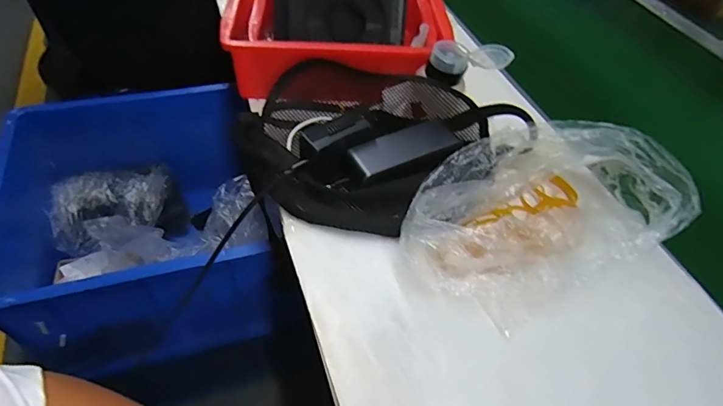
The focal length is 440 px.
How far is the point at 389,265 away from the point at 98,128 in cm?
66.6

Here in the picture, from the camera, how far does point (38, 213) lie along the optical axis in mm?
782

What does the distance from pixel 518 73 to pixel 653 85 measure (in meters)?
0.628

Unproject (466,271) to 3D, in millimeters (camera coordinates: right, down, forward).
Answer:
(96, 63, 400)

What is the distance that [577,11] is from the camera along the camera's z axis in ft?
6.170

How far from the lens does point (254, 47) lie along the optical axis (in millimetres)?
513

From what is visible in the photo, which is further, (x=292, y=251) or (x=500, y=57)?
(x=500, y=57)

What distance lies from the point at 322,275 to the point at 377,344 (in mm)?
82

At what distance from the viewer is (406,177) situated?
46.0cm

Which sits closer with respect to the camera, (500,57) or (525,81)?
(500,57)

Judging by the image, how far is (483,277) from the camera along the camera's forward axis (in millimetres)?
393

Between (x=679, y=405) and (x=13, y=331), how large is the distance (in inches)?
30.88

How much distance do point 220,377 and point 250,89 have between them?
2.412 feet

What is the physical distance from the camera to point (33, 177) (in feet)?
2.618

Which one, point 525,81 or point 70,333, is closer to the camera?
point 70,333

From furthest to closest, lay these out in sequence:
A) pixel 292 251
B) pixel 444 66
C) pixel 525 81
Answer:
pixel 525 81
pixel 444 66
pixel 292 251

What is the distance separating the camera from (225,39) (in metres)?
0.513

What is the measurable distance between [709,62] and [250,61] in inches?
66.24

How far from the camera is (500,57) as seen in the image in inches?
18.89

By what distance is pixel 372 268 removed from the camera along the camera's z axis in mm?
422

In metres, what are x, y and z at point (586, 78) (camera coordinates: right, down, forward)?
(1.020, -0.567, 1.981)

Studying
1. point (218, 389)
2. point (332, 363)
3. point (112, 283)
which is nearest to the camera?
point (332, 363)

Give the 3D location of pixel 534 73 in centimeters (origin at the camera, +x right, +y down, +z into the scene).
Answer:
(86.6, -65.0, 218.4)
